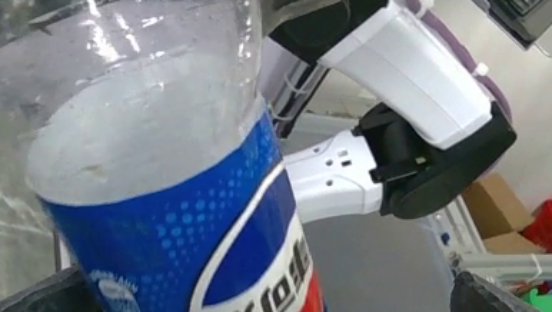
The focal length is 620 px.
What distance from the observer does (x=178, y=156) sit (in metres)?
0.105

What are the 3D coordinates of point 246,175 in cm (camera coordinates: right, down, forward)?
(-0.5, 0.4, 11.6)

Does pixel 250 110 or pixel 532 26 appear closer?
pixel 250 110

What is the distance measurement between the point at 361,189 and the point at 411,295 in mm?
330

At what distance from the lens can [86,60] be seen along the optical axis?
0.317 feet

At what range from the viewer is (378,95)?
420 millimetres

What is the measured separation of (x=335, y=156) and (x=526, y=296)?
1.661 feet

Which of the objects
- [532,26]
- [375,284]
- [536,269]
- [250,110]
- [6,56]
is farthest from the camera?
[536,269]

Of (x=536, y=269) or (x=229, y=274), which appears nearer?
(x=229, y=274)

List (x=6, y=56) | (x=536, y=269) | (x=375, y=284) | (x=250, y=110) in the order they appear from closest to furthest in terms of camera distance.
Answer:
(x=6, y=56) → (x=250, y=110) → (x=375, y=284) → (x=536, y=269)

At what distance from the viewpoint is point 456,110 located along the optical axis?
45.3cm

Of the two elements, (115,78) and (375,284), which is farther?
(375,284)

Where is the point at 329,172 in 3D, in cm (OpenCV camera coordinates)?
(4.5, 1.4, 51.1)

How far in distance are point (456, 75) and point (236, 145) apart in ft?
1.145

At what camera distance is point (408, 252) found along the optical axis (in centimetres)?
82.5

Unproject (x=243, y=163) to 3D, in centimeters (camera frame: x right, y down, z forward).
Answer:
(-0.6, 0.2, 11.5)

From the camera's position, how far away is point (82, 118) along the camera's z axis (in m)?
0.100

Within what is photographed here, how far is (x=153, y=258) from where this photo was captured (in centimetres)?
11.3

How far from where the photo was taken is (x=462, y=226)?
90.7 cm

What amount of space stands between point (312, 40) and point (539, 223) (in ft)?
6.148

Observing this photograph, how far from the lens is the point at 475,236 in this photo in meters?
0.900

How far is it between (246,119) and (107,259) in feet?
0.119
